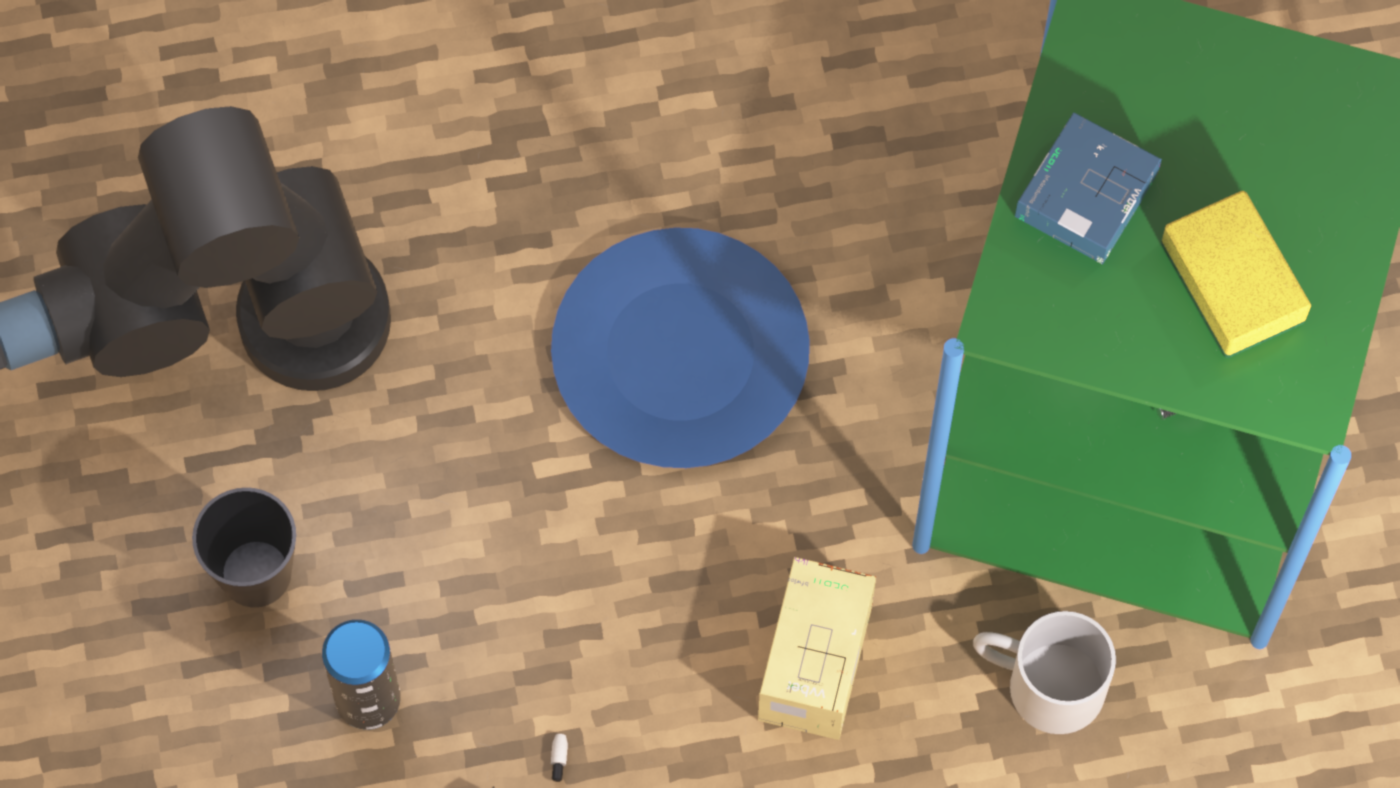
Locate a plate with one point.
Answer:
(680, 347)

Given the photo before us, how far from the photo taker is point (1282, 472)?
3126mm

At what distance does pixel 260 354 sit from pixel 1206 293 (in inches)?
33.69

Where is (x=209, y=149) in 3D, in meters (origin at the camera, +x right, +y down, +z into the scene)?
(-0.371, -0.185, 3.086)

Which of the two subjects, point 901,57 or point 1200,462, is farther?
point 901,57

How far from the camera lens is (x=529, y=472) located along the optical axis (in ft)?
11.036

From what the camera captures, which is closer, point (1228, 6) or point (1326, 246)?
point (1326, 246)

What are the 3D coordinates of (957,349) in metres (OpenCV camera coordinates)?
(0.185, -0.032, 2.926)

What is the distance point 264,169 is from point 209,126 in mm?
53

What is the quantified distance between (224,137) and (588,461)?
458 mm

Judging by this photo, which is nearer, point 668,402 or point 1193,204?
point 1193,204

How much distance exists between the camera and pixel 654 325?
3406 millimetres

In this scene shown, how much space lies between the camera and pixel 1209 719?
3291mm

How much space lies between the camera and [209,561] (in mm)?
3280

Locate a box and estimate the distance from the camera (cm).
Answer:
(1088,188), 293.9 cm

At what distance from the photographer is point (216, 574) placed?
129.57 inches

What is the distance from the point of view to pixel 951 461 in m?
3.361

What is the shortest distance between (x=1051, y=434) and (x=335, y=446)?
0.618 m

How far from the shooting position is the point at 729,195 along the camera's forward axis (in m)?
3.452
